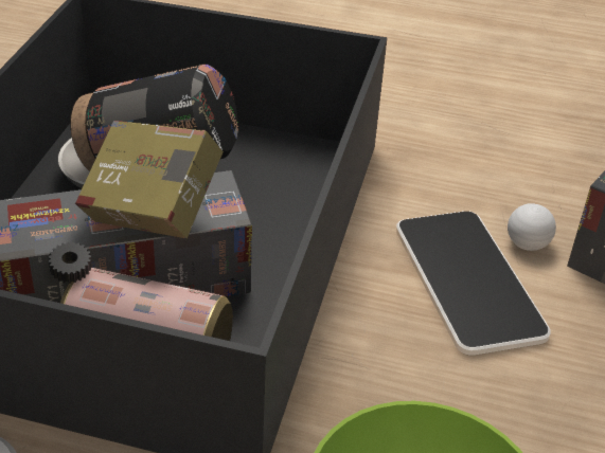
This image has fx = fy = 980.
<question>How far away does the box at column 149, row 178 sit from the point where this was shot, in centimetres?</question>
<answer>Close to 69.7 centimeters.</answer>
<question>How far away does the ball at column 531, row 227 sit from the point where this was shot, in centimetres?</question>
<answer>Close to 82.3 centimeters.</answer>
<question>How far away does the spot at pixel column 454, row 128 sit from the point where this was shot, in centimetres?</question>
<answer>Close to 98.8 centimeters.</answer>
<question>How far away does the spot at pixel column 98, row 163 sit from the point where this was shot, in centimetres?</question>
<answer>Close to 72.2 centimeters.</answer>
